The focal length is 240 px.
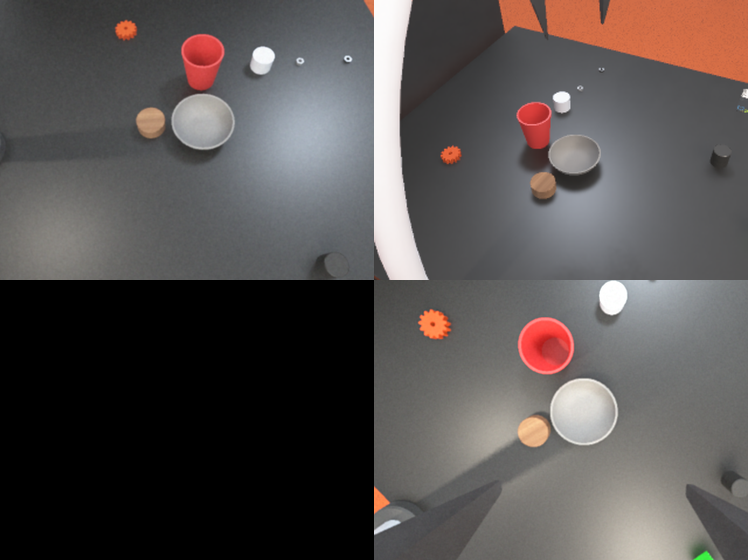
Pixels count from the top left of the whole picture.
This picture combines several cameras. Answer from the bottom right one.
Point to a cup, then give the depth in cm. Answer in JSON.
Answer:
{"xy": [546, 346], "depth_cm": 40.5}

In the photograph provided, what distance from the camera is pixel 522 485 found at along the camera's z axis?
462mm

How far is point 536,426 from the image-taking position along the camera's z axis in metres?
0.414

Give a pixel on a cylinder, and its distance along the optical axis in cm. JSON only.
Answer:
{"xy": [533, 431], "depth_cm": 41.6}

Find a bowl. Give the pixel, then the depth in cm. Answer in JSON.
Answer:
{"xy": [584, 411], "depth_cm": 41.7}

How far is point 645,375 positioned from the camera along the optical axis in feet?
1.293

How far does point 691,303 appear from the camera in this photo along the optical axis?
0.361m

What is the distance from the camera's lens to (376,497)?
1.400m

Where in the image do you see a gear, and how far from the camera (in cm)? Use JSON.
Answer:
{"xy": [430, 325], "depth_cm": 41.9}

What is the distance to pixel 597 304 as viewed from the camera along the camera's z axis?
0.384 metres

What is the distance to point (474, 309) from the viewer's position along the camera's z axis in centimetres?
41.6
